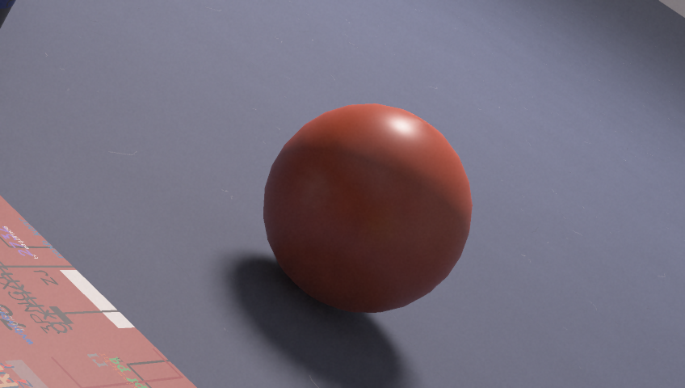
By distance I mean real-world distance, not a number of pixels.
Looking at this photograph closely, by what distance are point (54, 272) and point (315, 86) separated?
1.250 ft

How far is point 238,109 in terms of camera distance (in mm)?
519

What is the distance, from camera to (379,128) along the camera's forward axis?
371mm

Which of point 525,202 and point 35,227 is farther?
point 525,202

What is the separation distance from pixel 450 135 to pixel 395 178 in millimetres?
328

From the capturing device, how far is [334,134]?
371mm

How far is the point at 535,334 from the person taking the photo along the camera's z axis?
1.573 ft

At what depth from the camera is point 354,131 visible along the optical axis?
37.1 cm

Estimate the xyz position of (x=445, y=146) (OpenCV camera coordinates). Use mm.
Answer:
(27, -13, 379)

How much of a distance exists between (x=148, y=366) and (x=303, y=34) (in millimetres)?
482

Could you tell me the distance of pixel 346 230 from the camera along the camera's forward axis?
1.192ft

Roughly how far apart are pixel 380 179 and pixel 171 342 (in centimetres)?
7.4

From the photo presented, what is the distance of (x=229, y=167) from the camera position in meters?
0.453

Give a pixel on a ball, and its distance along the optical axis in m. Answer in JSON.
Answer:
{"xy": [367, 208], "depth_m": 0.362}

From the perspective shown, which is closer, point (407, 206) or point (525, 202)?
point (407, 206)

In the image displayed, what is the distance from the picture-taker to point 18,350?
0.711 ft

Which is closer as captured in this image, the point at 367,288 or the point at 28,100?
the point at 367,288

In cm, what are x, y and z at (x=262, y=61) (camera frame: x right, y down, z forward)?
(-3.4, -5.6, 60.8)
